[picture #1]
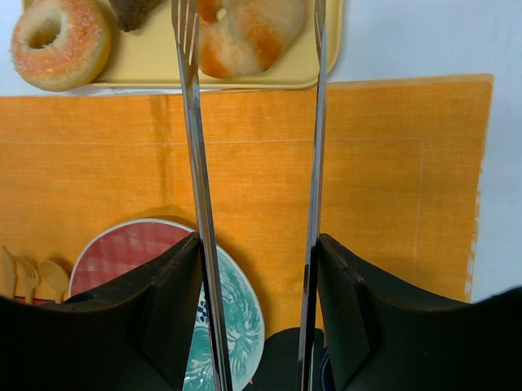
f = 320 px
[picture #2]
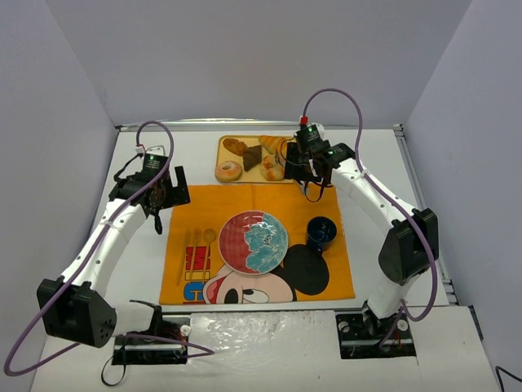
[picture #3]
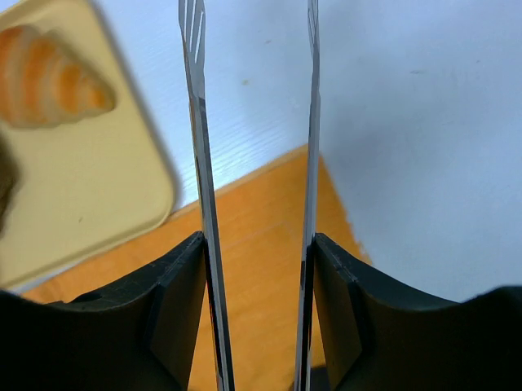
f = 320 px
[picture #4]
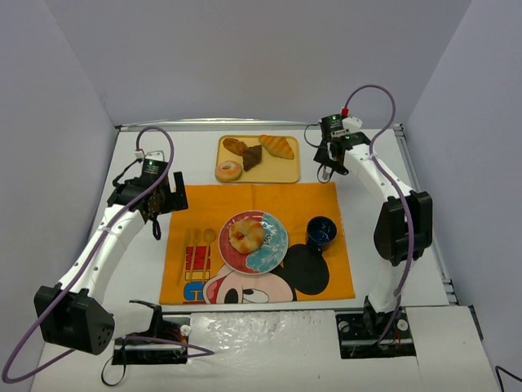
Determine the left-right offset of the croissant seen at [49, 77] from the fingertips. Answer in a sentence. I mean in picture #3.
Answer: Relative to the jaws, the side-to-side position of the croissant seen at [49, 77] is 166 millimeters left.
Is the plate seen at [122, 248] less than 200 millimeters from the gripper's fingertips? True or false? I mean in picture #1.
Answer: false
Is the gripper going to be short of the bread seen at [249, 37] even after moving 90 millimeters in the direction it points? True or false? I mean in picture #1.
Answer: true
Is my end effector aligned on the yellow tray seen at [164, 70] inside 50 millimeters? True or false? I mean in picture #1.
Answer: false
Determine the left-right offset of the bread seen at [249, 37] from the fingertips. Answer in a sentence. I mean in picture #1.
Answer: The sideways correction needed to align the end effector with the bread seen at [249, 37] is 8 millimeters left.
